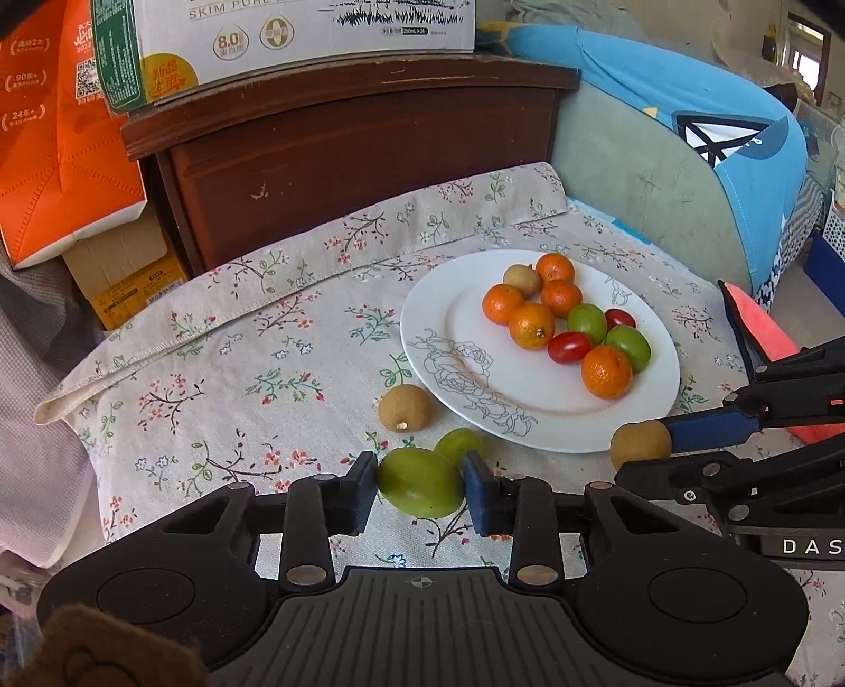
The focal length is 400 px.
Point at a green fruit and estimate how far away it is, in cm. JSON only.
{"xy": [418, 480], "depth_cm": 14.1}
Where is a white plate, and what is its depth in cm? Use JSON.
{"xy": [526, 399], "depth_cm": 23.6}
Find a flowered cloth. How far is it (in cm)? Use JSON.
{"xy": [256, 375], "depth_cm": 25.6}
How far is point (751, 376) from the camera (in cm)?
25.2
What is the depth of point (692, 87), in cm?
26.4
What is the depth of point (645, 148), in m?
0.355
